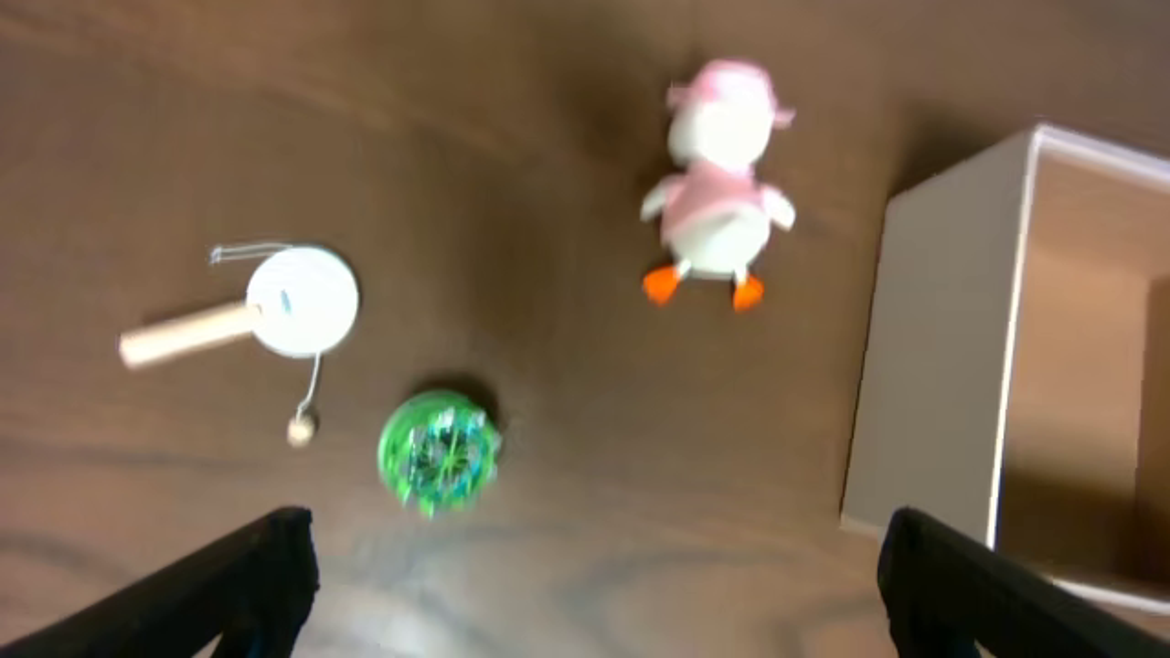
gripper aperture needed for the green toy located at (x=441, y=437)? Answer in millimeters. I'd put it at 50 mm.
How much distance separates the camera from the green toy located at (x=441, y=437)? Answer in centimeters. I'd say 26.1 cm.
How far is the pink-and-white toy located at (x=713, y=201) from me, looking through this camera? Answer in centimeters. Approximately 28.3 cm.
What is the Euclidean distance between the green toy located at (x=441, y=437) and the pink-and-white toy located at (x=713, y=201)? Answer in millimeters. Around 167 mm.
